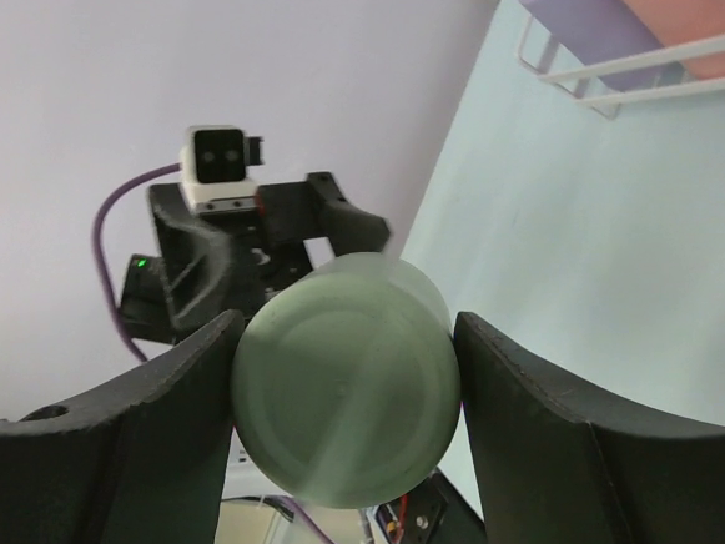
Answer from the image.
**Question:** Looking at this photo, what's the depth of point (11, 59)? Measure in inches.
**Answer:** Approximately 24.9 inches.

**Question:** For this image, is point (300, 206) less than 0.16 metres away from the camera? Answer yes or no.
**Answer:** no

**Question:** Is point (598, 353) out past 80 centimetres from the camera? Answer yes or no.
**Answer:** no

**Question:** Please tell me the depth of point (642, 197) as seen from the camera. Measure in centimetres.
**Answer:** Roughly 44.5 centimetres.

